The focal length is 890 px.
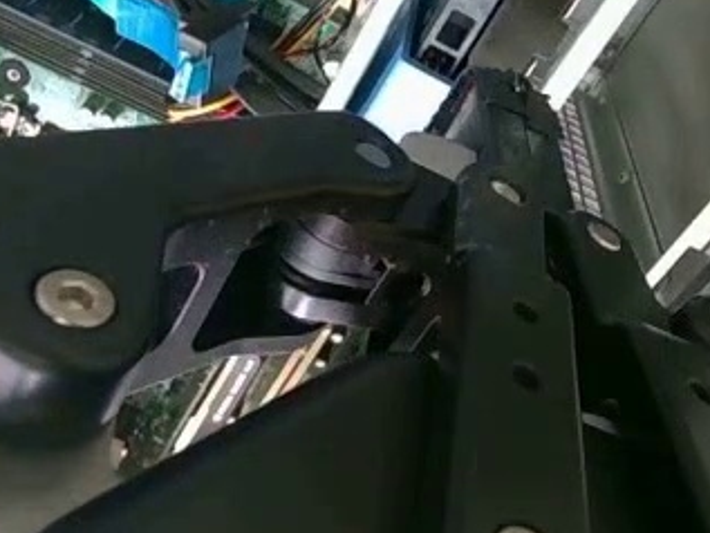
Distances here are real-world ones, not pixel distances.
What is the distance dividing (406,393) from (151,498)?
28 millimetres

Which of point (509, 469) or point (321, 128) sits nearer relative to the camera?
point (509, 469)

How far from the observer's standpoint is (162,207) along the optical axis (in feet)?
0.288

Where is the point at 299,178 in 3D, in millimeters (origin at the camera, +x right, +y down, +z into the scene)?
(-6, -10, 103)

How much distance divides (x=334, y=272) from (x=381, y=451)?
0.118 feet

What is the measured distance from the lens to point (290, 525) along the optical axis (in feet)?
0.222

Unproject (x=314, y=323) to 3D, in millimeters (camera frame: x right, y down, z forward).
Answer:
(-5, 7, 111)

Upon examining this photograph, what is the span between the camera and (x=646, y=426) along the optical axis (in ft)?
0.299

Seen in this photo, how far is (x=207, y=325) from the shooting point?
0.353 ft

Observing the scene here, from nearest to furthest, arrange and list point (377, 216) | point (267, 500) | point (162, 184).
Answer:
point (267, 500)
point (162, 184)
point (377, 216)

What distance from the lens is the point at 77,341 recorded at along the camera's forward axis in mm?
71

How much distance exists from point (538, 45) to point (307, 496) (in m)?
0.129

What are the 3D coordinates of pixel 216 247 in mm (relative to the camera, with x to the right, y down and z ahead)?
(-15, -2, 97)

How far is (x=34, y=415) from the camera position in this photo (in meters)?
0.070

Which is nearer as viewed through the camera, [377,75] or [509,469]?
[509,469]

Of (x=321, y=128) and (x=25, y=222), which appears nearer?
(x=25, y=222)

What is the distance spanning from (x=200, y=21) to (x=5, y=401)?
3.68 inches

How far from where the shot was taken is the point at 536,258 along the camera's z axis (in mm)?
104

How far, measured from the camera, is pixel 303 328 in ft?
0.365

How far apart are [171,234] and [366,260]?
2.9 cm

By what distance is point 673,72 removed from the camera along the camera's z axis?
0.275 meters

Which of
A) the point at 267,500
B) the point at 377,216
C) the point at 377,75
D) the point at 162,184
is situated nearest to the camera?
the point at 267,500

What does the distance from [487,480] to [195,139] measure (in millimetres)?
50
